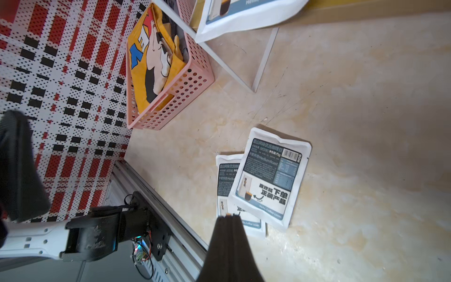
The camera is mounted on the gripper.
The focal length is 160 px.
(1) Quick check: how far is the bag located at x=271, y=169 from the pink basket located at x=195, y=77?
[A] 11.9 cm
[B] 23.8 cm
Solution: B
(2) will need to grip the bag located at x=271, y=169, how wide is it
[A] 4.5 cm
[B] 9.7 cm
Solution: B
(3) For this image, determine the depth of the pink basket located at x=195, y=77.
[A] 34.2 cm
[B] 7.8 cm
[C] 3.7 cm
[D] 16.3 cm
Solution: A
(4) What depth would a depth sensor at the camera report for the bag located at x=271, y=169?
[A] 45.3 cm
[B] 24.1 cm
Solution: B
